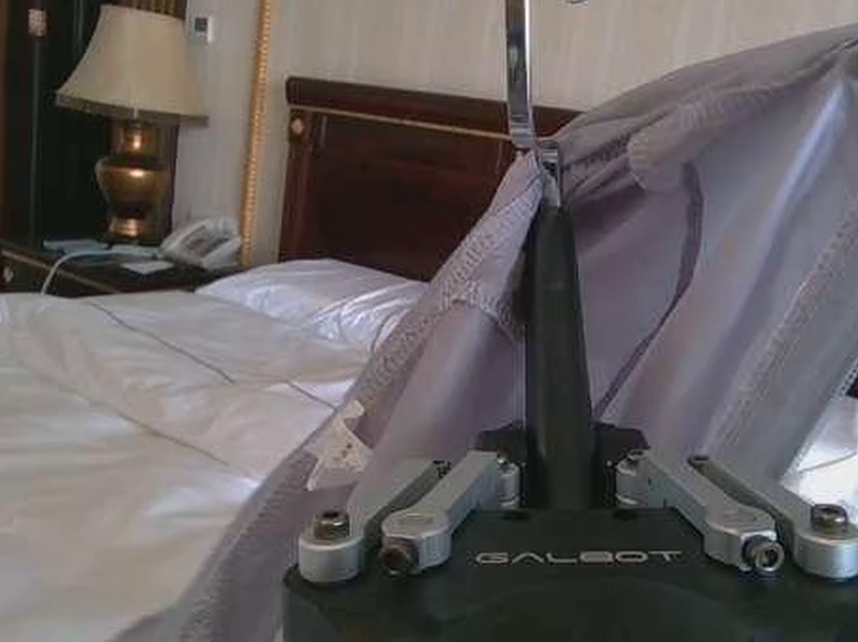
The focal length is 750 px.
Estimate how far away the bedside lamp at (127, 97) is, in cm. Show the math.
Actual size ≈ 62.6 cm
Edge pixels: (105, 5), (154, 205)
Size in pixels = √((154 − 105)² + (205 − 5)²) = 206 px
Depth = focal length × actual size ÷ size in pixels = 750 × 62.6 ÷ 206 = 227.9 cm
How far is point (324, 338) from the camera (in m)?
1.562
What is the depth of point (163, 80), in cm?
227.3
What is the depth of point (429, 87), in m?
2.131
